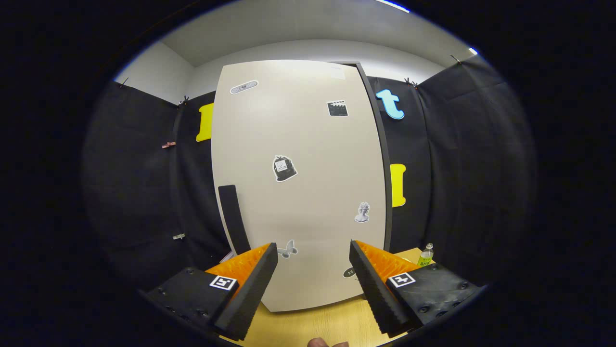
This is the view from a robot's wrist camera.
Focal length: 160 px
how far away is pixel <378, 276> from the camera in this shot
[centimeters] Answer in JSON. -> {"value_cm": 7.9}
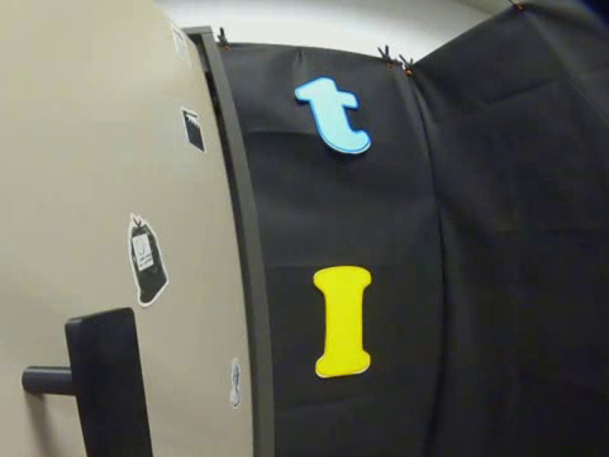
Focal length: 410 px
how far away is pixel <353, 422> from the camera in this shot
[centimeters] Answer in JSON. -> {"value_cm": 102.2}
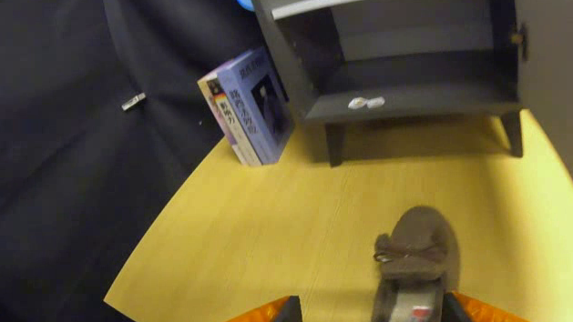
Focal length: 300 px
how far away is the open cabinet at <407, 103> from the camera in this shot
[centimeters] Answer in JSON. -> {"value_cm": 40.0}
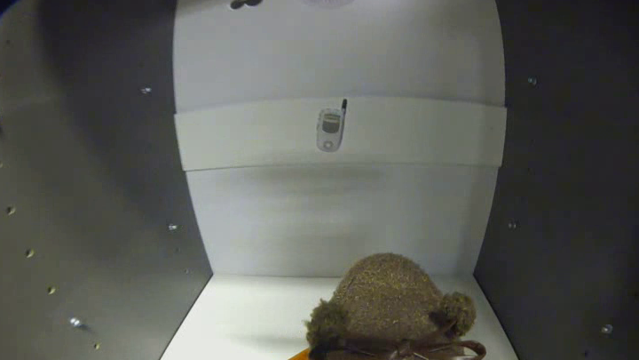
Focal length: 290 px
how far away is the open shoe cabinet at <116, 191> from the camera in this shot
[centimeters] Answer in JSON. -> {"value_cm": 20.6}
